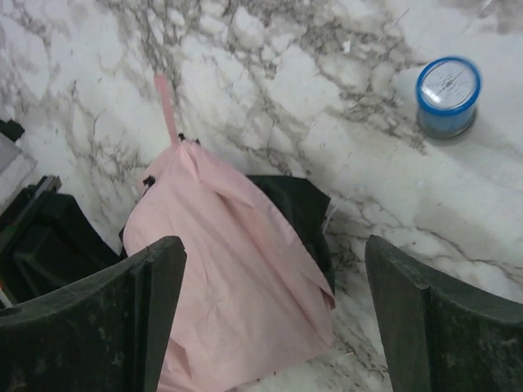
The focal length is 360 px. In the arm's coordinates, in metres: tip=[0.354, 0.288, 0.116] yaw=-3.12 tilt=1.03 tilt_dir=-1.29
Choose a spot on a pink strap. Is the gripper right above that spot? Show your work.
Pink strap: pixel (159, 79)
Spot straight below the gripper: (303, 241)
Error right in the picture ~ -0.149 m
Error up in the picture ~ 0.137 m
Picture right, in the arm's axes = (cos(yaw), sin(yaw)) = (cos(-3.12), sin(-3.12)) = (-1.000, -0.022)
Picture up, in the arm's axes = (-sin(yaw), cos(yaw)) = (0.022, -1.000)
Move = error right * picture right + error up * picture up = -0.149 * (-1.000, -0.022) + 0.137 * (0.022, -1.000) = (0.152, -0.134) m
Goal = tip + move = (0.354, 0.288) + (0.152, -0.134) = (0.506, 0.154) m
Distance to move = sqrt(0.152**2 + (-0.134)**2) = 0.203 m
Lined up (within 0.02 m)? 0.203 >= 0.02, so no
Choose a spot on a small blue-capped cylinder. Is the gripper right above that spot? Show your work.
Small blue-capped cylinder: pixel (448, 85)
Spot straight below the gripper: (303, 241)
Error right in the picture ~ 0.072 m
Error up in the picture ~ 0.069 m
Picture right, in the arm's axes = (cos(yaw), sin(yaw)) = (cos(-3.12), sin(-3.12)) = (-1.000, -0.022)
Picture up, in the arm's axes = (-sin(yaw), cos(yaw)) = (0.022, -1.000)
Move = error right * picture right + error up * picture up = 0.072 * (-1.000, -0.022) + 0.069 * (0.022, -1.000) = (-0.070, -0.071) m
Goal = tip + move = (0.354, 0.288) + (-0.070, -0.071) = (0.284, 0.217) m
Distance to move = sqrt((-0.070)**2 + (-0.071)**2) = 0.100 m
Lined up (within 0.02 m)? 0.100 >= 0.02, so no
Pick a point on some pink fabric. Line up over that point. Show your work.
Pink fabric: pixel (256, 302)
Spot straight below the gripper: (303, 241)
Error right in the picture ~ -0.025 m
Error up in the picture ~ -0.031 m
Picture right, in the arm's axes = (cos(yaw), sin(yaw)) = (cos(-3.12), sin(-3.12)) = (-1.000, -0.022)
Picture up, in the arm's axes = (-sin(yaw), cos(yaw)) = (0.022, -1.000)
Move = error right * picture right + error up * picture up = -0.025 * (-1.000, -0.022) + (-0.031) * (0.022, -1.000) = (0.024, 0.032) m
Goal = tip + move = (0.354, 0.288) + (0.024, 0.032) = (0.378, 0.320) m
Distance to move = sqrt(0.024**2 + 0.032**2) = 0.040 m
Lined up to begin with (within 0.02 m)? 0.040 >= 0.02, so no
